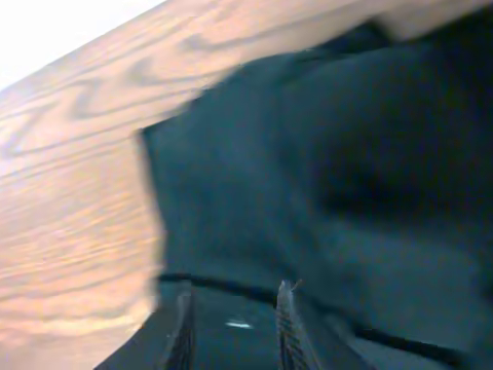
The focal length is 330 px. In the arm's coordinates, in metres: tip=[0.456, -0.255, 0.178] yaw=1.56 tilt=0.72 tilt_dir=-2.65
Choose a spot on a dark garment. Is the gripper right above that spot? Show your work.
Dark garment: pixel (355, 170)
Going straight down, the gripper lands at: (329, 269)
Error right in the picture ≈ 0.024 m
Error up in the picture ≈ 0.074 m
Picture right, in the arm's axes = (cos(yaw), sin(yaw)) = (cos(1.56), sin(1.56)) = (0.011, 1.000)
Picture up, in the arm's axes = (-sin(yaw), cos(yaw)) = (-1.000, 0.011)
Move = error right * picture right + error up * picture up = 0.024 * (0.011, 1.000) + 0.074 * (-1.000, 0.011) = (-0.074, 0.025) m
New position = tip + move = (0.456, -0.255) + (-0.074, 0.025) = (0.382, -0.230) m
Length of the move = sqrt((-0.074)^2 + 0.025^2) = 0.078 m
Lined up (within 0.02 m)? 0.078 >= 0.02, so no
